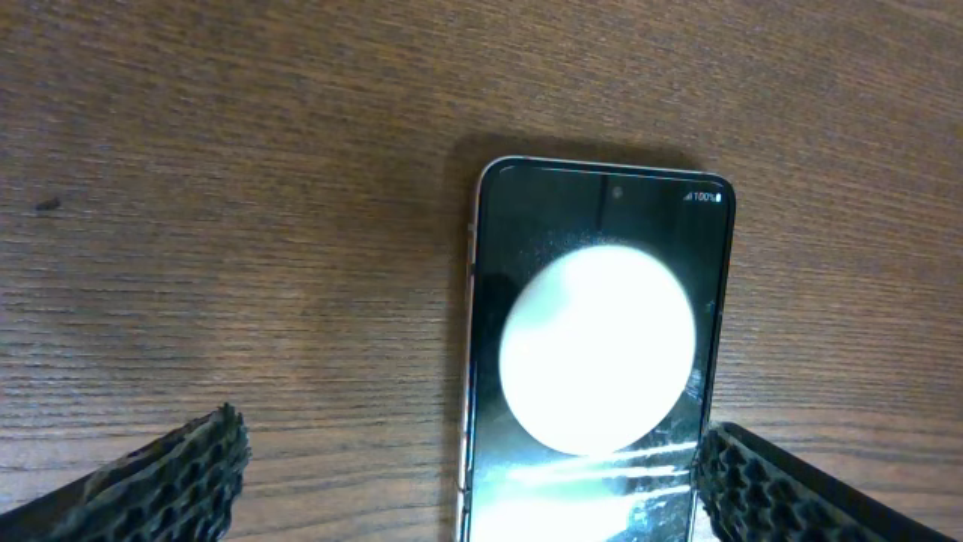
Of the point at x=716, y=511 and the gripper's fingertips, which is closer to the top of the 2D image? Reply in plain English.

The gripper's fingertips are closer to the top edge than the point at x=716, y=511.

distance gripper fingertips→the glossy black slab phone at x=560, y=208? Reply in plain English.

The glossy black slab phone at x=560, y=208 sits 5.9 cm from the gripper's fingertips.

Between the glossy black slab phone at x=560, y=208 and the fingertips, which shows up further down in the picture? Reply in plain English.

In the picture, the fingertips appear further down.

